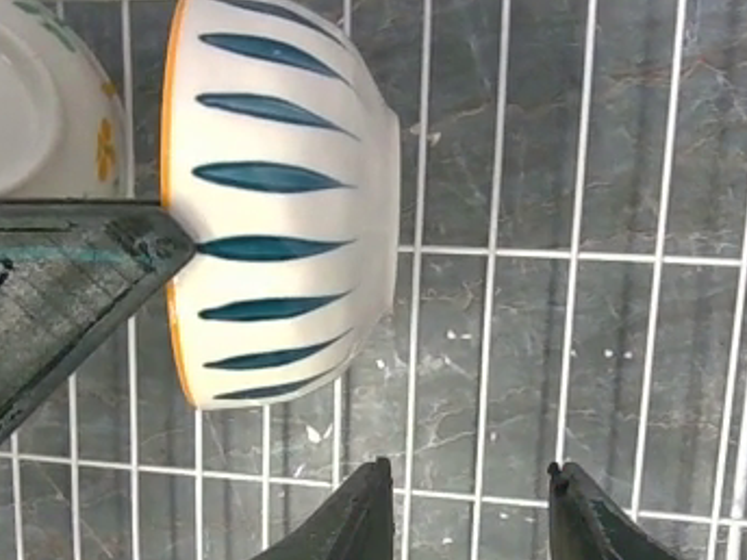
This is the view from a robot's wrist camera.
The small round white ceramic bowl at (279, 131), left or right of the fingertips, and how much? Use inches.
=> Left by 1.6 inches.
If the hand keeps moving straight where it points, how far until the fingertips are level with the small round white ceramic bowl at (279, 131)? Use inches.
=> 3.2 inches.
